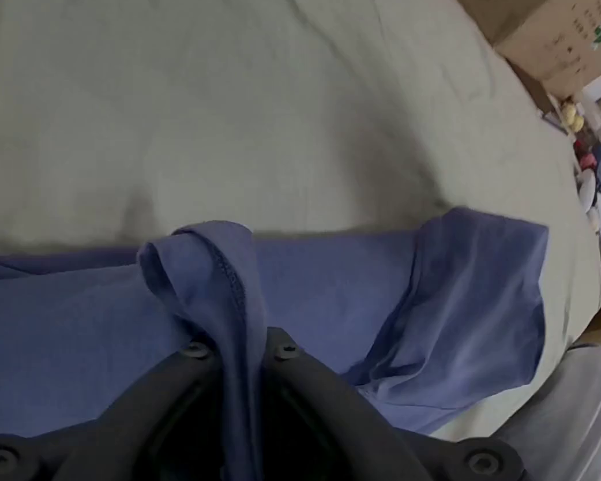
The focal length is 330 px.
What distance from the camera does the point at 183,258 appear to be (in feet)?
0.41

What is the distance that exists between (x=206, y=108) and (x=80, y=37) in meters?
0.12

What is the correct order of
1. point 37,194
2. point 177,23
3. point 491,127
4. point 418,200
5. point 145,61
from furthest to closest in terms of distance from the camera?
point 491,127 > point 418,200 > point 177,23 > point 145,61 > point 37,194

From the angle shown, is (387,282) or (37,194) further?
(387,282)

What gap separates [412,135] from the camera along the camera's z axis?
30.2cm

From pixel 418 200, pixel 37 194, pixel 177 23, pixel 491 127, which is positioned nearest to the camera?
pixel 37 194

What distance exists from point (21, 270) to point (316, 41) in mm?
308

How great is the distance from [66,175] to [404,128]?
0.29 m

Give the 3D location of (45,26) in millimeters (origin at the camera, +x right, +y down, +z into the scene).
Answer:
(-189, -158, 156)

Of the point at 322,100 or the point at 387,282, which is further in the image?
the point at 322,100

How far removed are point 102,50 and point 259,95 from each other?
0.12 m

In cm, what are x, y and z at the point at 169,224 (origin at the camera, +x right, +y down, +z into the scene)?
(-7.4, -0.8, 17.5)

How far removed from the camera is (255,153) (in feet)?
0.70

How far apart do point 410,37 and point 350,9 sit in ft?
0.34

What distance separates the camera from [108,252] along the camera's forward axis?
0.15 metres

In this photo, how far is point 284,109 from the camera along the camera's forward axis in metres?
0.24

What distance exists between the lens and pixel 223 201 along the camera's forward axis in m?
0.19

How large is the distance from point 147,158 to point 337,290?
0.14m

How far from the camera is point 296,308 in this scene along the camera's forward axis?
0.548 feet

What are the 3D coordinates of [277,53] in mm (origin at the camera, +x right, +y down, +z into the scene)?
(-15, -160, 250)

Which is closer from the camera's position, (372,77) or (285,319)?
(285,319)

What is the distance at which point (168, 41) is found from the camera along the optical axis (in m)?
0.20

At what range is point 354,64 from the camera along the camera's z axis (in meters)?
0.29
